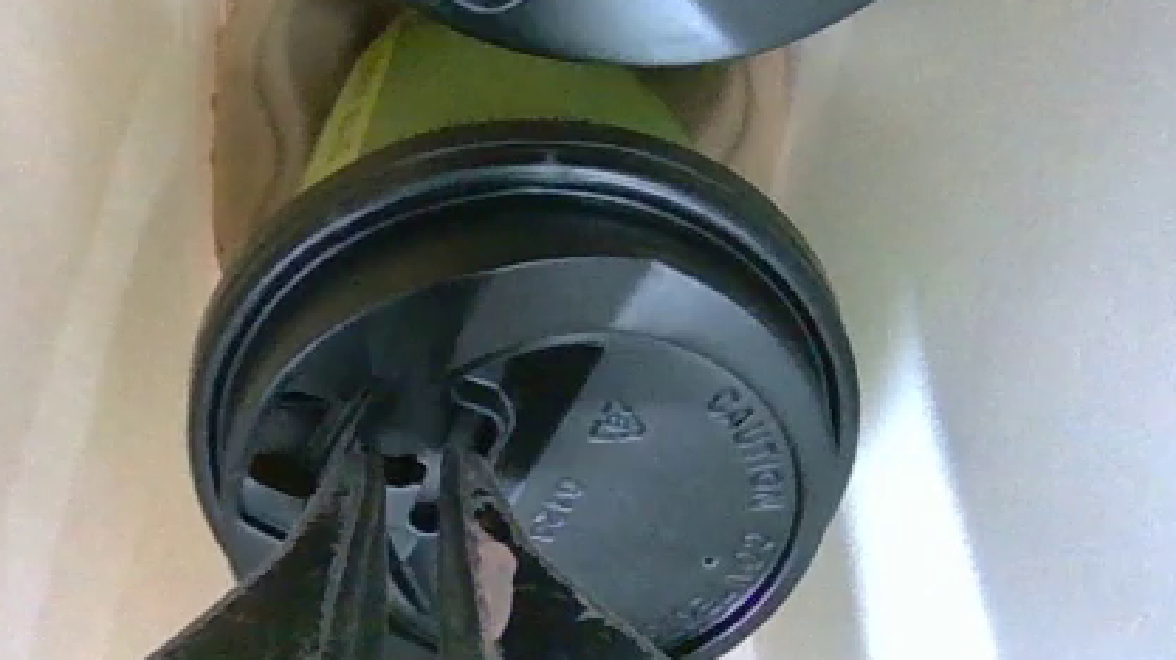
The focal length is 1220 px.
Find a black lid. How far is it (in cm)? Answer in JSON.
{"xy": [534, 289], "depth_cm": 14.7}
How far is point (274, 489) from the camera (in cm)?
16.0
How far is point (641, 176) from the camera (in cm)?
15.3
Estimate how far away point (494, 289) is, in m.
0.15
